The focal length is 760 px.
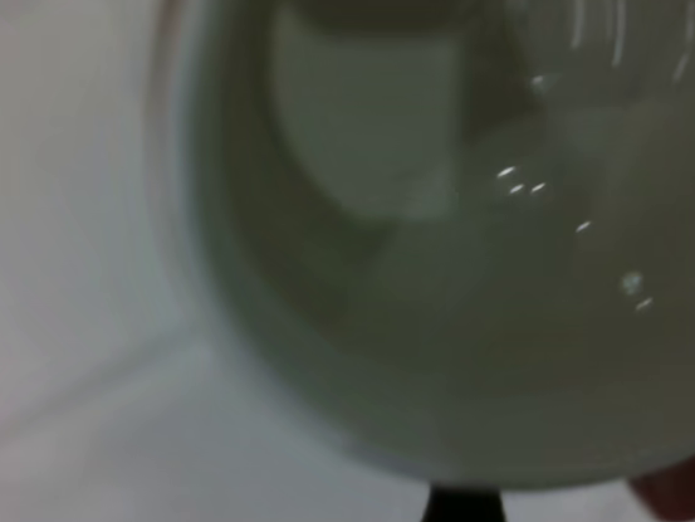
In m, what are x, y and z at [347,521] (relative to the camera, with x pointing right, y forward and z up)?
(0.000, 0.179, -0.061)

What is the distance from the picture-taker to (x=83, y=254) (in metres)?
0.148

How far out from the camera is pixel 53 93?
5.35 inches

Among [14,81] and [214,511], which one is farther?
[214,511]

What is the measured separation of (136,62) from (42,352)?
0.205 ft

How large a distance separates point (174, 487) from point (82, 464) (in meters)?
0.020

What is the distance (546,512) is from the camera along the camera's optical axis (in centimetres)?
18.3

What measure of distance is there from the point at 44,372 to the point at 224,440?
0.040 metres

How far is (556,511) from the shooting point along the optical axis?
184 mm

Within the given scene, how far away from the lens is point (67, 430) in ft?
0.533

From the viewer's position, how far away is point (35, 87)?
0.444 feet

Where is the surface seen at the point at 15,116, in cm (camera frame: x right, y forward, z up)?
(-5.9, 13.7, 2.6)

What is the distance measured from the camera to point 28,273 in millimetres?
148

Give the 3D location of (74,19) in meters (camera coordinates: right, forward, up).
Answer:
(-0.047, 0.132, 0.041)

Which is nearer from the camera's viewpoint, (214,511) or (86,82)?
(86,82)

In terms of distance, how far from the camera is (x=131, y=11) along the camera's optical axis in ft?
0.433

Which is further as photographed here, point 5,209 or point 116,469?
point 116,469

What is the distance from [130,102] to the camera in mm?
137

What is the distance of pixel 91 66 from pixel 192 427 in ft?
0.254

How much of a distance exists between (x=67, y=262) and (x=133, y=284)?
0.013 metres

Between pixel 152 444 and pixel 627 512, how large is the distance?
113 mm
